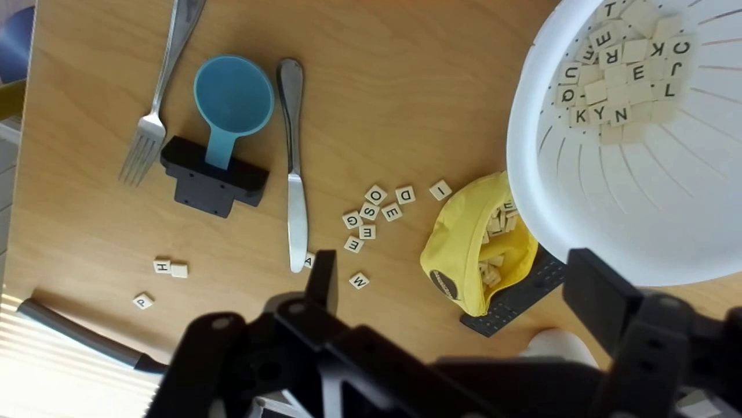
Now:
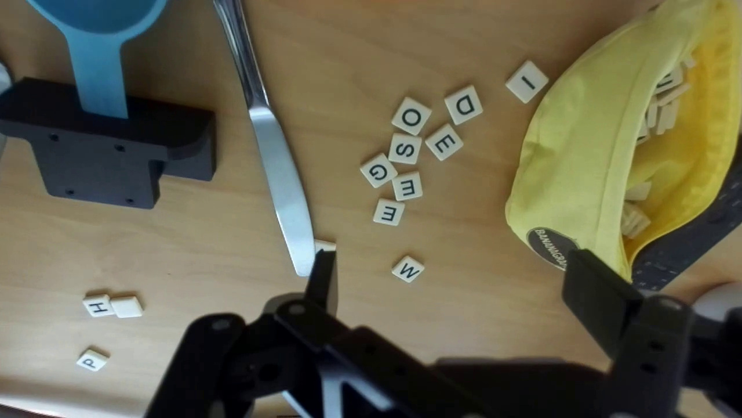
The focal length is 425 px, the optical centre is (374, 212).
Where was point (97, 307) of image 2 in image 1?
[161, 267]
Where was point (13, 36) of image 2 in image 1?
[175, 115]
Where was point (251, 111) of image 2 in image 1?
[289, 175]
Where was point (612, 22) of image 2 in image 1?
[486, 170]
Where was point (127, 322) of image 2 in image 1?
[175, 280]
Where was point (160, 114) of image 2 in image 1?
[242, 170]
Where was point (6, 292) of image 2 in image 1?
[107, 246]
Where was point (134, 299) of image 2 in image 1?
[185, 266]
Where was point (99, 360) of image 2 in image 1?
[148, 301]
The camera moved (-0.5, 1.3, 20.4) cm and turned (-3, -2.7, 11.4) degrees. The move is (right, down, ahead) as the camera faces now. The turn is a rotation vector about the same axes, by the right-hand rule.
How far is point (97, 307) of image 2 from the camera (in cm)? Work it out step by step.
Same point in image 1: (161, 267)
Lens distortion: small
Without the rotation = (161, 267) rotated by (3, 2.7, -11.4) degrees = (199, 282)
Parallax in x = 199 - 97 = 102 px
Pixels from centre = 199 - 374 = -175 px
Depth = (focal length · move right - pixels from centre · move ahead) / parallax = (425 · (-0.5) - (-175) · 20.4) / 102 = (-212.5 - (-3570)) / 102 = 3357.5 / 102 = 32.9 cm
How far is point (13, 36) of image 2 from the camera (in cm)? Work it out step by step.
Same point in image 1: (175, 115)
Lens distortion: small
Without the rotation = (175, 115) rotated by (3, 2.7, -11.4) degrees = (180, 133)
Parallax in x = 180 - 13 = 167 px
Pixels from centre = 180 - 374 = -194 px
Depth = (focal length · move right - pixels from centre · move ahead) / parallax = (425 · (-0.5) - (-194) · 20.4) / 167 = (-212.5 - (-3957.6)) / 167 = 3745.1 / 167 = 22.4 cm
